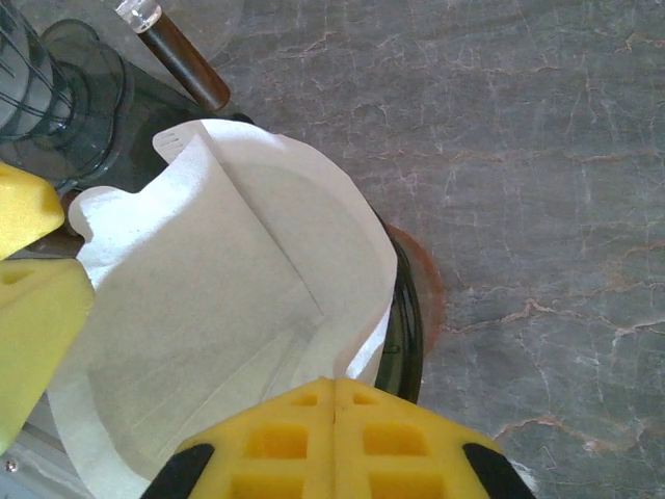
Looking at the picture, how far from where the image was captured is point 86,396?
117mm

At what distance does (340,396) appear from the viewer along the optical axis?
80 mm

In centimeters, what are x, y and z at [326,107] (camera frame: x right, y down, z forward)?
(-0.7, -9.7, 28.4)

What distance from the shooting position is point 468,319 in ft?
0.814

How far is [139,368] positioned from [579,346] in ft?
0.741

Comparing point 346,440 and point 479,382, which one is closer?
point 346,440

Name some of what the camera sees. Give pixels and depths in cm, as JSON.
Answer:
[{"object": "brown handle", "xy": [181, 57], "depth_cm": 24.1}]

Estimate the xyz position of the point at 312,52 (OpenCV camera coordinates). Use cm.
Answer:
(-1.8, -13.9, 29.0)

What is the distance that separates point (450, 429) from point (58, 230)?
25.5 cm

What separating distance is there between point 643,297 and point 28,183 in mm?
283

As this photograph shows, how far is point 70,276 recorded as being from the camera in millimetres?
94

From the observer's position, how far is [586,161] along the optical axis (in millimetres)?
234

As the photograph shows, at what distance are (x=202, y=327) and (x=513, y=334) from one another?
0.184m

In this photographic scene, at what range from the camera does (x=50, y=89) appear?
0.626ft

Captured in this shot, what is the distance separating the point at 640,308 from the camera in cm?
22.2

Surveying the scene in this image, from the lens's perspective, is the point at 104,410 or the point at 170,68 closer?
the point at 104,410

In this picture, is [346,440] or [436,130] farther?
[436,130]

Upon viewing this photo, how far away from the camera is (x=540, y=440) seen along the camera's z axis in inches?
9.15
